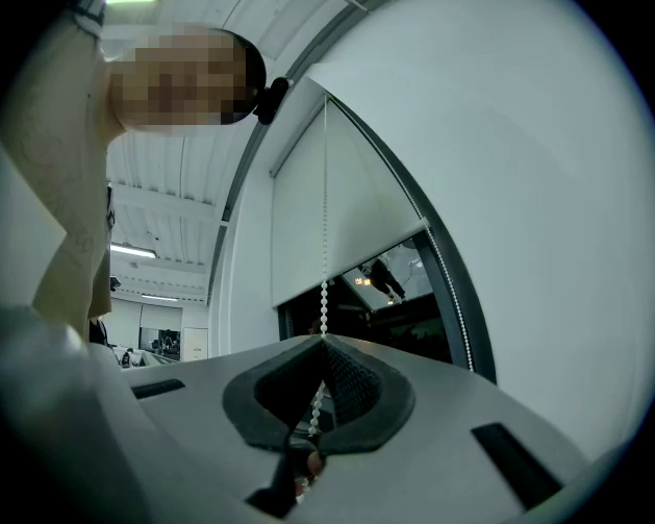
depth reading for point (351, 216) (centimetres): 47.2
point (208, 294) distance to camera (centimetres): 409.2
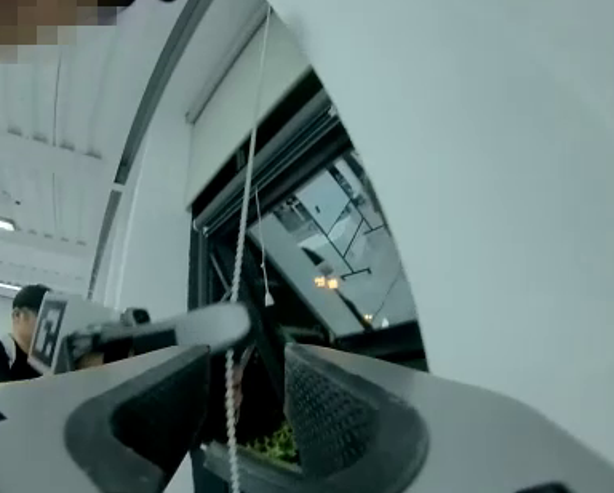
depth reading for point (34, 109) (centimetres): 87.3
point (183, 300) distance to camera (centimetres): 76.8
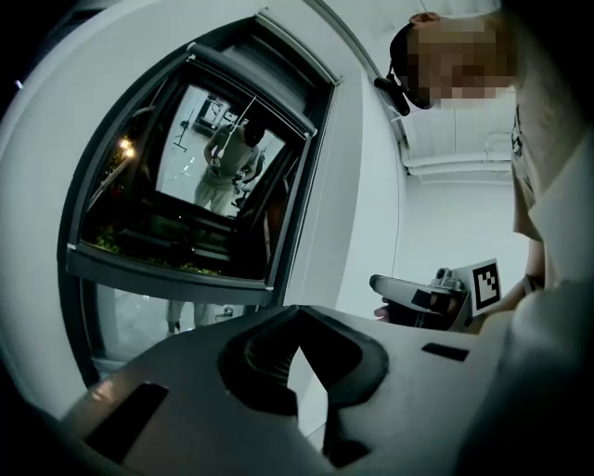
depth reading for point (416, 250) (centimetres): 139.2
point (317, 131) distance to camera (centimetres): 65.8
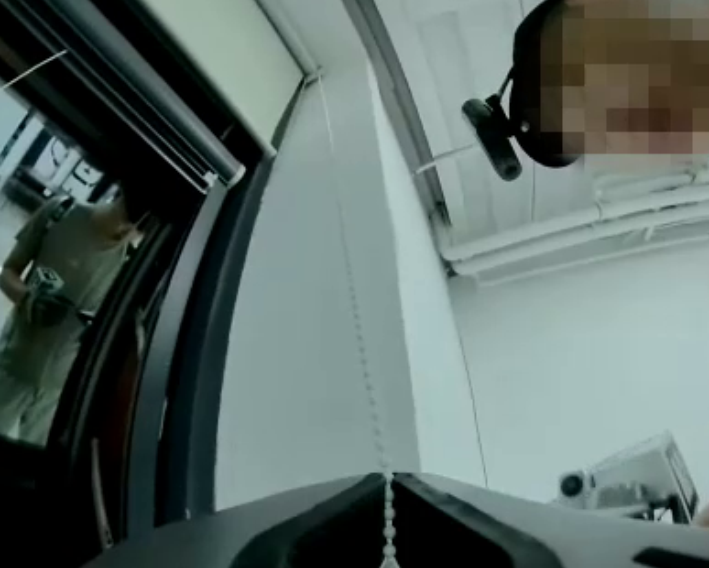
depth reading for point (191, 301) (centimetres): 35.5
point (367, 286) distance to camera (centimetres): 28.2
